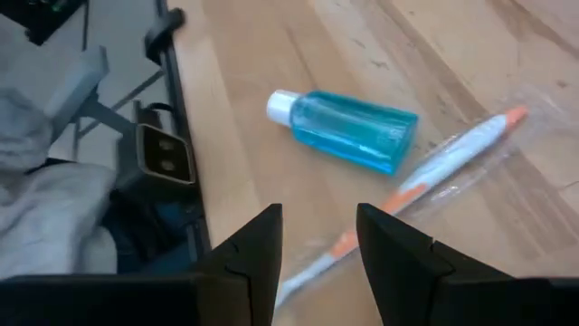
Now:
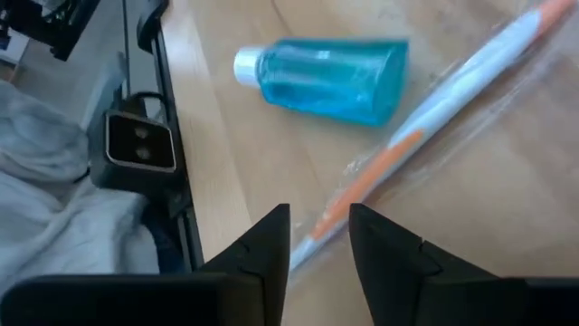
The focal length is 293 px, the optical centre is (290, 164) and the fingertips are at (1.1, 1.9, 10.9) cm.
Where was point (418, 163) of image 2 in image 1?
[419, 206]
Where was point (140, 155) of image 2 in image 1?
[164, 166]
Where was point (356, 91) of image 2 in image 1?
[380, 147]
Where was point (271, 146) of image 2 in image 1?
[293, 176]
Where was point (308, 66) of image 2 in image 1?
[340, 121]
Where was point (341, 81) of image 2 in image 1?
[369, 138]
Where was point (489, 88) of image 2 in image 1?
[471, 161]
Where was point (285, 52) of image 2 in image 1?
[320, 105]
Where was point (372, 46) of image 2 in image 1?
[394, 116]
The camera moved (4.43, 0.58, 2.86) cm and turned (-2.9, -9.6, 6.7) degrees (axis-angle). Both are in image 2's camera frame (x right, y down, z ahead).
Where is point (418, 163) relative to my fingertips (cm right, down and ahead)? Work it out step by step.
In image 1: (419, 206)
Lens distortion: small
Corrected for the turn = (419, 206) rotated by (2.9, 9.6, -6.7) degrees = (486, 175)
Parallax in x = 486 - 418 = 68 px
Pixels from centre = 486 - 290 = 196 px
Depth = (focal length * move right - pixels from centre * move ahead) / parallax = (293 * 4.43 - 196 * 2.86) / 68 = (1297.99 - 560.56) / 68 = 737.43 / 68 = 10.8 cm
Right of the camera = (x - centre x) * depth / focal length = (418 - 290) * 10.8 / 293 = 4.7 cm
Down from the camera = (y - centre y) * depth / focal length = (163 - 164) * 10.8 / 293 = 0.0 cm
From the fingertips = (right, down, depth) - fingertips = (4.7, 0.0, 10.8) - (1.1, 1.9, 10.9) = (3.6, -1.9, -0.1) cm
Would the fingertips close on that exact spot? maybe
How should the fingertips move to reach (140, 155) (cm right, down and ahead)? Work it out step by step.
In image 1: (164, 166)
Lens distortion: small
Corrected for the turn = (164, 166) rotated by (2.9, 9.6, -6.7) degrees = (219, 163)
Parallax in x = 219 - 140 = 79 px
Pixels from centre = 219 - 290 = -71 px
Depth = (focal length * move right - pixels from centre * move ahead) / parallax = (293 * 4.43 - (-71) * 2.86) / 79 = (1297.99 - (-203.06)) / 79 = 1501.05 / 79 = 19.0 cm
Right of the camera = (x - centre x) * depth / focal length = (140 - 290) * 19.0 / 293 = -9.7 cm
Down from the camera = (y - centre y) * depth / focal length = (155 - 164) * 19.0 / 293 = -0.6 cm
From the fingertips = (right, down, depth) - fingertips = (-9.7, -0.6, 19.0) - (1.1, 1.9, 10.9) = (-10.8, -2.5, 8.1) cm
Would the fingertips close on that exact spot? no
